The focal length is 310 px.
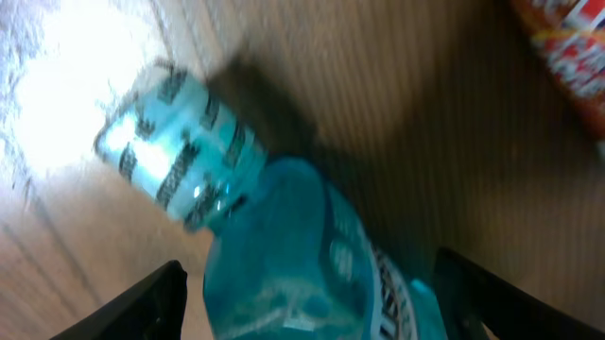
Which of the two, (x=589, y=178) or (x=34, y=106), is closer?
(x=34, y=106)

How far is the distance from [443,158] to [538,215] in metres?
0.067

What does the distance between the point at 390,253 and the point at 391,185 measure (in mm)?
39

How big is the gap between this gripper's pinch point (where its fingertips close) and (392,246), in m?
0.074

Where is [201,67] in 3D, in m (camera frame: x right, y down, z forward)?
(-0.035, -0.036, 0.109)

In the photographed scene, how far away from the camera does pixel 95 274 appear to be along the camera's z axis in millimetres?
143

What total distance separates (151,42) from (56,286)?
0.125 m

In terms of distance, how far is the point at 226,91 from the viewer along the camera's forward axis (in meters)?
0.114

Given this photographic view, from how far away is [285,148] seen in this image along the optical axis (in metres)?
0.125

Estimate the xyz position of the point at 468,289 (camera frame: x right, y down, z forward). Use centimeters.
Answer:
(4.0, 2.9, 7.2)

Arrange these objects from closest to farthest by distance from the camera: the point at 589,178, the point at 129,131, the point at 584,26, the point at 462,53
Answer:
1. the point at 129,131
2. the point at 584,26
3. the point at 462,53
4. the point at 589,178

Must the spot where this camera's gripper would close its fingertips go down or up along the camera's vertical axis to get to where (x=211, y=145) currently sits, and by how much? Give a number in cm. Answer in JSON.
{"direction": "up", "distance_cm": 4.1}

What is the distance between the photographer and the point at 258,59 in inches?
4.33

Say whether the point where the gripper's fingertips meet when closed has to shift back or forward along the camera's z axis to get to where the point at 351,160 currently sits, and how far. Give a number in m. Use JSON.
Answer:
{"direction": "forward", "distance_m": 0.036}

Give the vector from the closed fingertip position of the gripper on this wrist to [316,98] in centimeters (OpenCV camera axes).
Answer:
(0.7, -6.2, 2.3)

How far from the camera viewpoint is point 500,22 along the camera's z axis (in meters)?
0.112

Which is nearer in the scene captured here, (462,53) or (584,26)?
(584,26)

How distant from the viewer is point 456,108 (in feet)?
0.410

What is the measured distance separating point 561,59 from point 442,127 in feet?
0.141

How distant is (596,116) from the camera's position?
0.114 metres

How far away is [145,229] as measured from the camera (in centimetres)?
13.5

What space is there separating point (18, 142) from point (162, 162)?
0.082 meters

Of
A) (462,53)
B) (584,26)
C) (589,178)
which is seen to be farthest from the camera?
(589,178)

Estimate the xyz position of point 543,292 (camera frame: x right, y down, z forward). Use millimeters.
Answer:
(144, 73, 179)

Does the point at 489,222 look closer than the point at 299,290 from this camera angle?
No

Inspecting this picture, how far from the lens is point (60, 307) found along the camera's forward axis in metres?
0.149

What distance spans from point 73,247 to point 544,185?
0.724 ft
